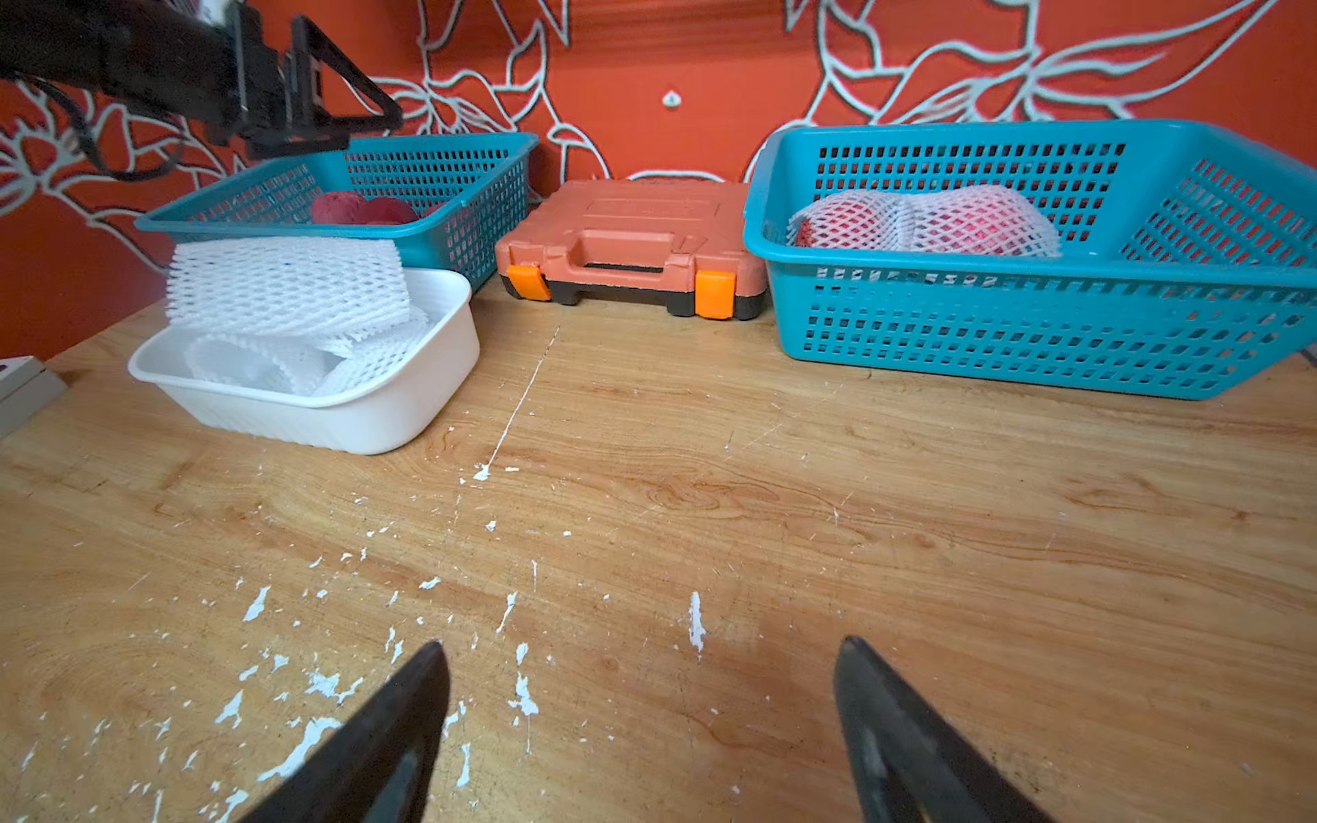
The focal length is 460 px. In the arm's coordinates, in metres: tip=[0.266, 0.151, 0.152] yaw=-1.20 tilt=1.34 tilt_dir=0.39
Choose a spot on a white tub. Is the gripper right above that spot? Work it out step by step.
White tub: pixel (398, 420)
Going straight down, the gripper lands at: (676, 822)
Error right in the image ≈ -0.190 m
Error up in the image ≈ 0.205 m
Image right, in the arm's axes = (cos(yaw), sin(yaw)) = (cos(-1.20), sin(-1.20)) = (0.362, -0.932)
Image up, in the arm's axes = (-sin(yaw), cos(yaw)) = (0.932, 0.362)
Move = error right × image right + error up × image up = -0.190 × (0.362, -0.932) + 0.205 × (0.932, 0.362) = (0.122, 0.251) m
Target = tip + move = (0.266, 0.151) + (0.122, 0.251) = (0.388, 0.402) m
Length of the move = √(0.122² + 0.251²) = 0.279 m
Lined up (within 0.02 m)? 0.279 ≥ 0.02, so no
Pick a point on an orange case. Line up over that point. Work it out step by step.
Orange case: pixel (626, 249)
Going straight down, the gripper lands at: (676, 822)
Error right in the image ≈ -0.029 m
Error up in the image ≈ 0.395 m
Image right, in the arm's axes = (cos(yaw), sin(yaw)) = (cos(-1.20), sin(-1.20)) = (0.362, -0.932)
Image up, in the arm's axes = (-sin(yaw), cos(yaw)) = (0.932, 0.362)
Move = error right × image right + error up × image up = -0.029 × (0.362, -0.932) + 0.395 × (0.932, 0.362) = (0.358, 0.170) m
Target = tip + move = (0.266, 0.151) + (0.358, 0.170) = (0.624, 0.321) m
Length of the move = √(0.358² + 0.170²) = 0.396 m
Lined up to begin with (within 0.02 m)? 0.396 ≥ 0.02, so no
